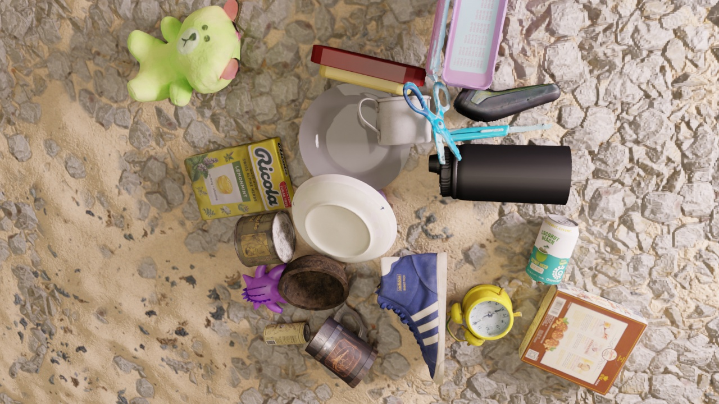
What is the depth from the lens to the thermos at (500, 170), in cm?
76.6
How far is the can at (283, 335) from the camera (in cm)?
95.9
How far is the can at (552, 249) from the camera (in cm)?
79.3
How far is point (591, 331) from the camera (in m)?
0.81
